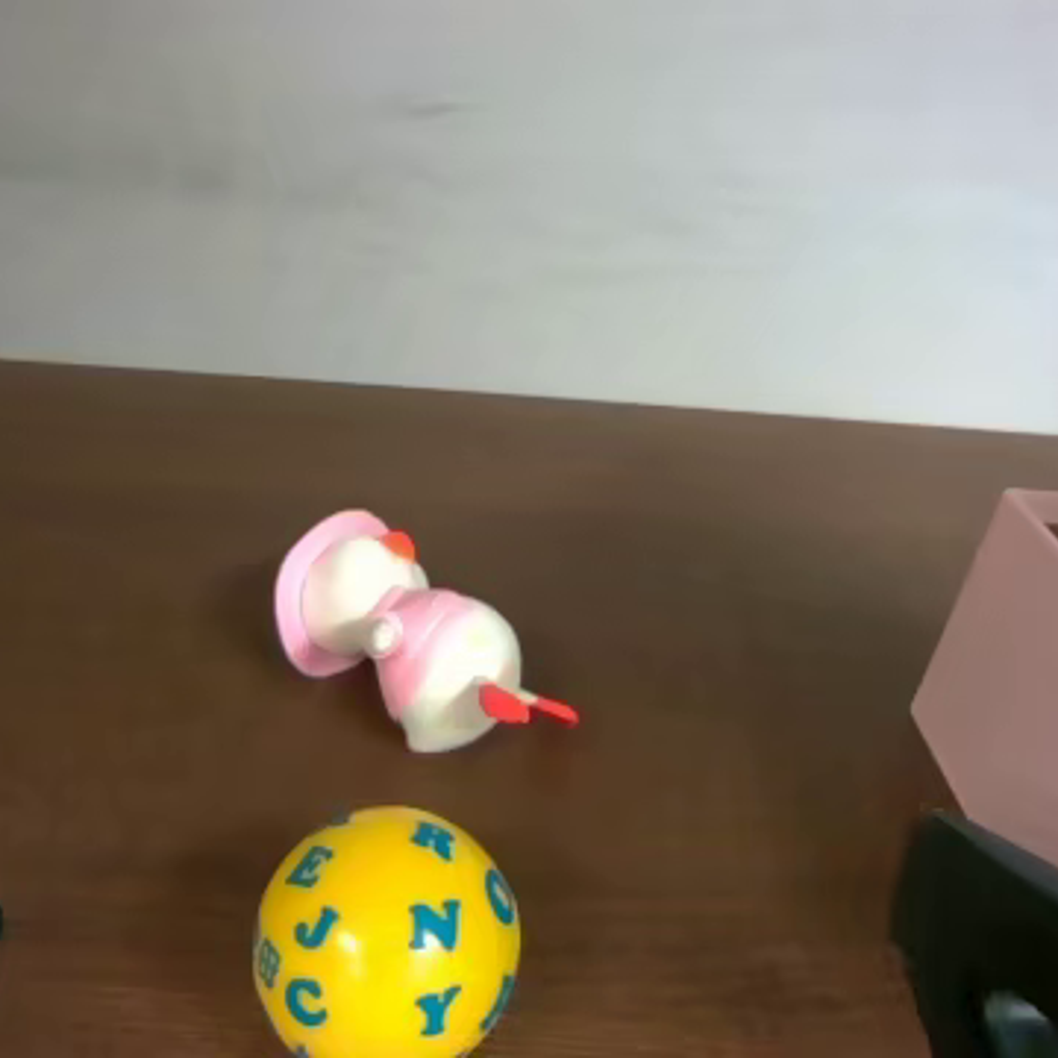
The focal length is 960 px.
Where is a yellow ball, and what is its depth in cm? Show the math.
Location: (386, 930)
Edges: (257, 933), (518, 933)
Apparent size = 518 - 257 = 261 px
Physical size ≈ 6.5 cm
Distance from the camera = focal length × physical size / apparent size = 960 × 6.5 / 261 = 23.9 cm
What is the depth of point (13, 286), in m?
0.589
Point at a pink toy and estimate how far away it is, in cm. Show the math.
Location: (362, 606)
Edges: (291, 550), (492, 722)
Apparent size = √((492 - 291)² + (722 - 550)²) = 265 px
Physical size ≈ 10.0 cm
Distance from the camera = focal length × physical size / apparent size = 960 × 10.0 / 265 = 36.2 cm
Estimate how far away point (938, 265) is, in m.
0.579
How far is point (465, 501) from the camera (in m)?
0.498
